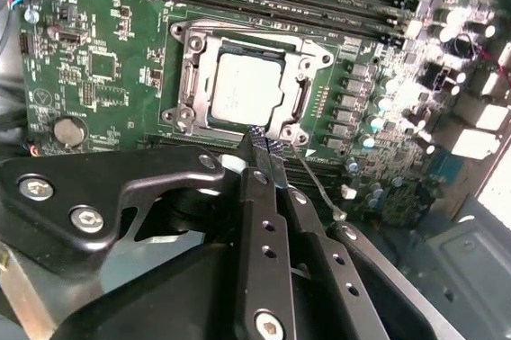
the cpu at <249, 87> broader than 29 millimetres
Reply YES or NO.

YES

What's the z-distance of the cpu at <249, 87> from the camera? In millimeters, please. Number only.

226

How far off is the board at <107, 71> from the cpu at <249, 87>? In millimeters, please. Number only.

92

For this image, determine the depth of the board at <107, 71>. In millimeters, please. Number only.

229

